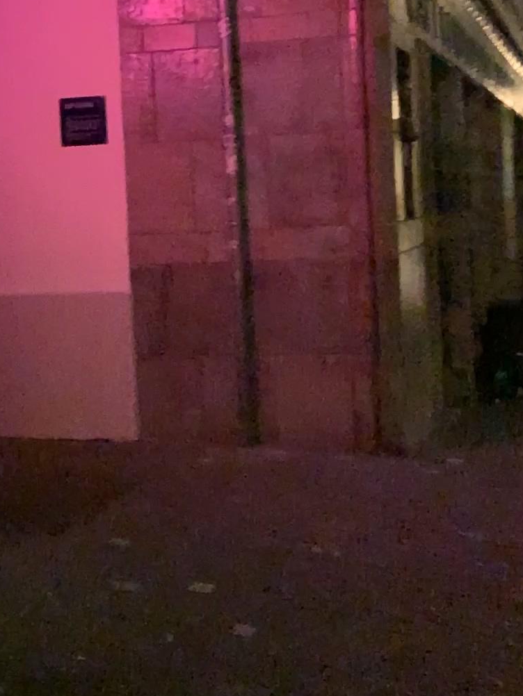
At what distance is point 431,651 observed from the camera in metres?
3.46

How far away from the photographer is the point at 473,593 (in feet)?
13.1

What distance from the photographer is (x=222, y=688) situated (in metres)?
3.20

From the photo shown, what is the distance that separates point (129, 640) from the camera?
11.6ft

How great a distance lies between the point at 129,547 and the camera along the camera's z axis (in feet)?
14.6
